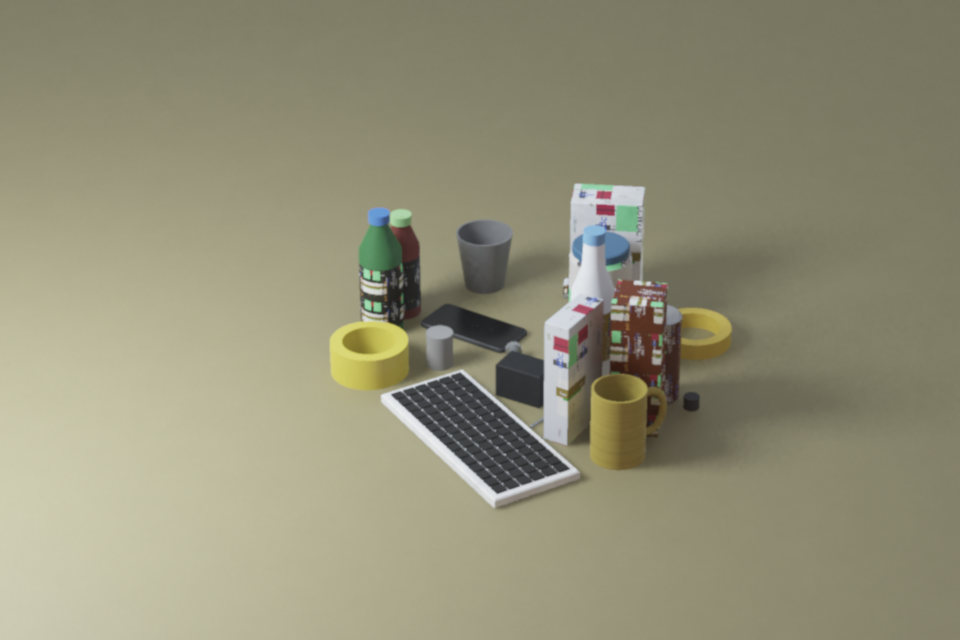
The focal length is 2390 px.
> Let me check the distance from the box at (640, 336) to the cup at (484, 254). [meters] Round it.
0.4
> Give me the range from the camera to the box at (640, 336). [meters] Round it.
3.1
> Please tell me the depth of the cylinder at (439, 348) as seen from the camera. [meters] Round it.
3.3
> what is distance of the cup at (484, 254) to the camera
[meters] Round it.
3.5
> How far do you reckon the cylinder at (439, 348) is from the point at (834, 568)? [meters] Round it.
0.7
